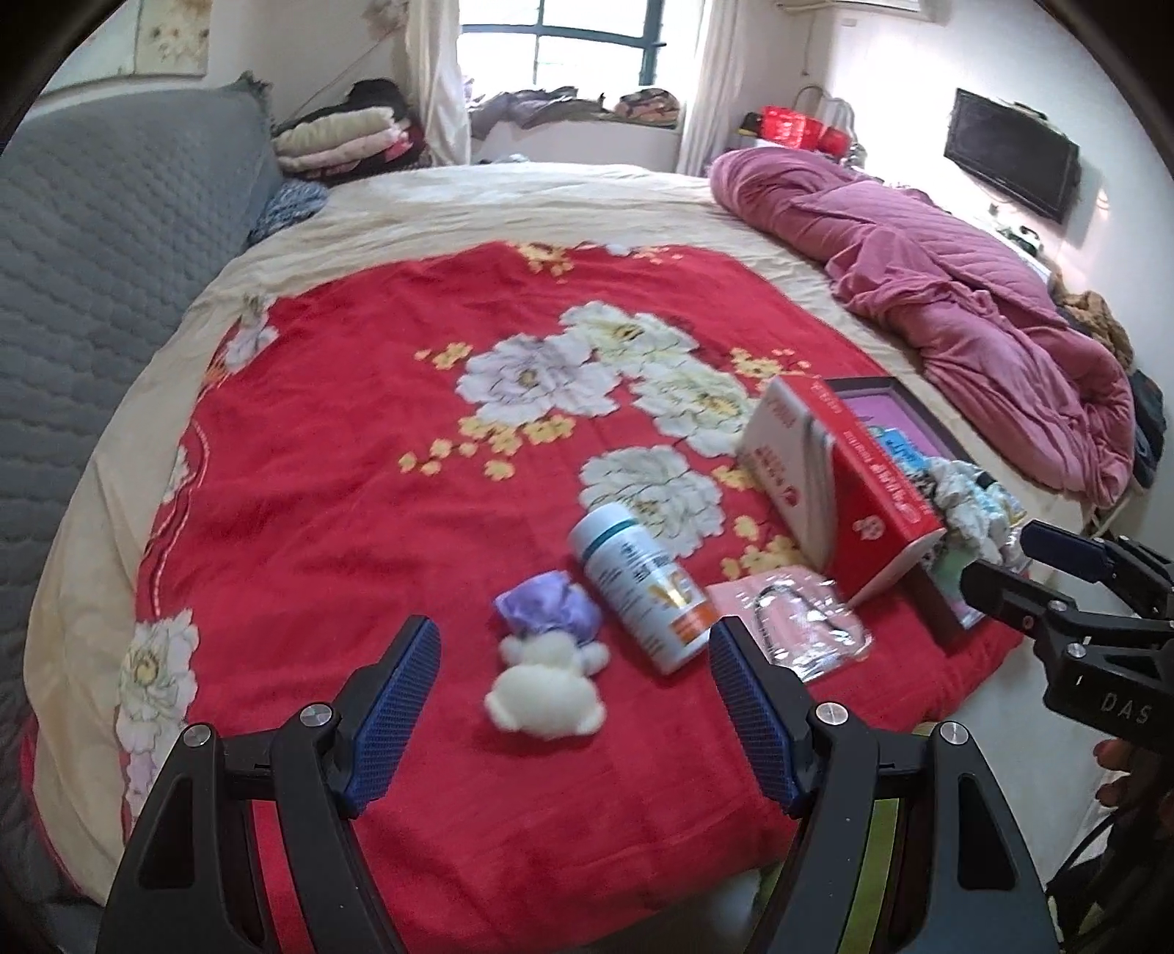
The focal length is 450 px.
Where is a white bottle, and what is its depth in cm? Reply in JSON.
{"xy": [641, 591], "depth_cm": 25.7}
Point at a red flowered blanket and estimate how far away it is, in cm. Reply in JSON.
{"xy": [330, 514], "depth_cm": 30.6}
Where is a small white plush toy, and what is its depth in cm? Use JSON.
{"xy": [546, 690], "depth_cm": 21.6}
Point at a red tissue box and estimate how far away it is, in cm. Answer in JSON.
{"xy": [843, 484], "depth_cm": 28.1}
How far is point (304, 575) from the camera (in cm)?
27.1
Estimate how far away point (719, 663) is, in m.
0.11
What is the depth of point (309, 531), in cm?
29.4
